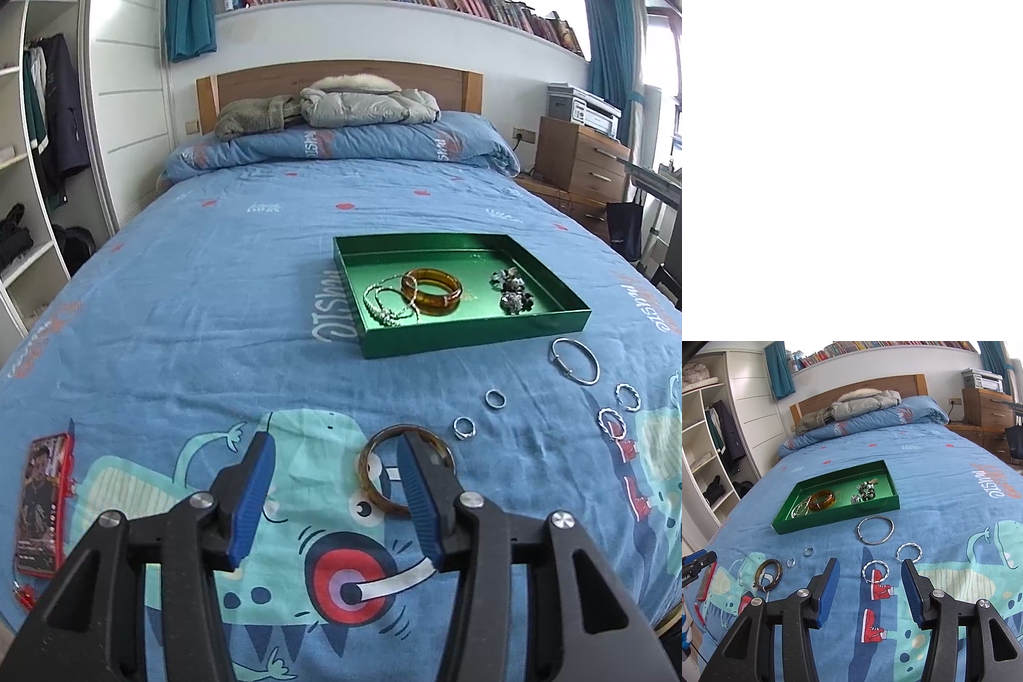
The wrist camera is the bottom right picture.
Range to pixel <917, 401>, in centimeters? 109.8cm.
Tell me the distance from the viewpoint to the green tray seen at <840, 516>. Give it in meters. 0.337m.
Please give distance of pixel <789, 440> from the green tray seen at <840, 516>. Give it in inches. 54.6in.
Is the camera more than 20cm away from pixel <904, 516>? Yep.
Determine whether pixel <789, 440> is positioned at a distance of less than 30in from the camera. Nope.
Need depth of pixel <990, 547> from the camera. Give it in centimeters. 18.1cm.
